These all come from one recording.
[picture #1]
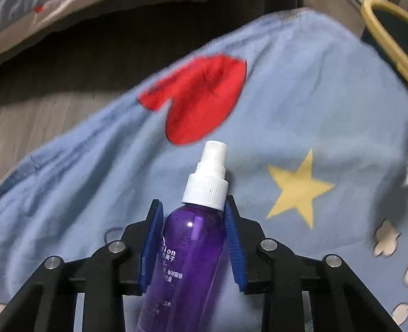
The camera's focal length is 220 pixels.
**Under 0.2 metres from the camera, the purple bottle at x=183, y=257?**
yes

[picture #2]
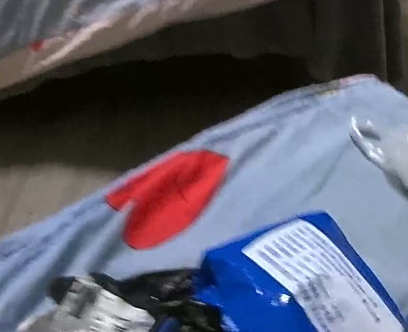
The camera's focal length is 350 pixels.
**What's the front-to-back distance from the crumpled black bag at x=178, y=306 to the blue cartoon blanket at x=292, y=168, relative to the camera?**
roughly 0.094 metres

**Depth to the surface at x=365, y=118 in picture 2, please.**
roughly 0.263 metres

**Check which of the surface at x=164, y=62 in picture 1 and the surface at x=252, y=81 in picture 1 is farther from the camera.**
the surface at x=164, y=62 in picture 1

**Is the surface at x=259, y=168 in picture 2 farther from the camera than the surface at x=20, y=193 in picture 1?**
yes

